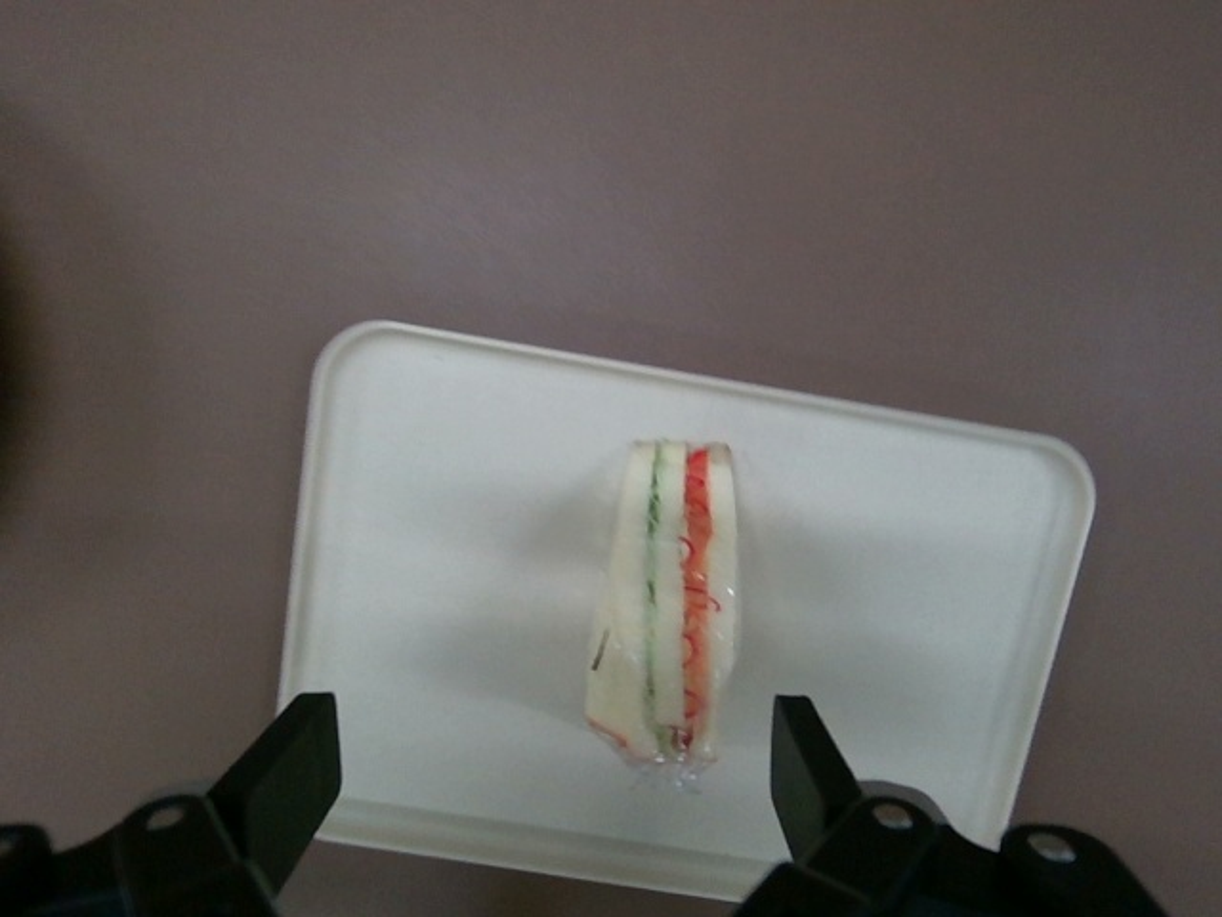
Question: Find the true width of the sandwich. Reply in plain English.
Answer: My estimate is 2.4 inches.

Question: What's your best estimate of how long the sandwich is? Reply in plain English.
Answer: Around 5.8 inches long.

Question: The sandwich near (671, 595) to the cream tray near (451, 572), how far? Reply in plain English.
Answer: It's about 4.5 inches.

Question: Could you estimate how far the sandwich is from the camera? Reply in plain English.
Answer: I'd say 12.9 inches.

